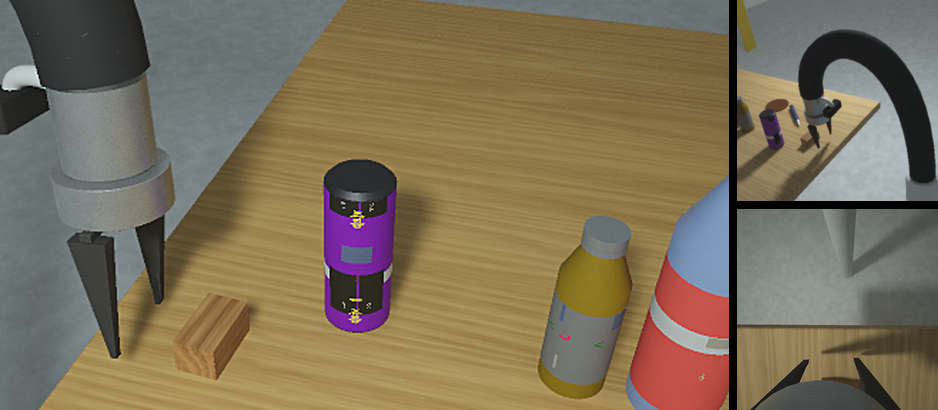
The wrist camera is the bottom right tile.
Q: What's the camera's distance to the point at (771,259) (millimetres)? Format: JSON
A: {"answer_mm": 1021}
Q: How far back from the lens is the point at (921,315) (millimetres)? Format: JSON
A: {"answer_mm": 909}
Q: What's the distance to the point at (877,294) from the camera position (millimetres)? Format: JSON
A: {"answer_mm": 937}
Q: What is the Euclidean distance between the point at (824,278) and the point at (821,372) (millimetres)? Format: JSON
A: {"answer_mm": 888}
Q: Is the point at (821,372) more than 100 mm from where the picture was taken? Format: JSON
A: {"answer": true}
Q: Estimate the distance from the camera to the point at (928,364). Give it in millimetres. Format: JSON
A: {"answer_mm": 159}
Q: What's the z-distance of the point at (824,278) from the camera (millimetres)? Format: JSON
A: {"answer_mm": 978}
Q: distance the point at (877,294) and the point at (928,364)
Give it in millimetres. Format: JSON
A: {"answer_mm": 829}
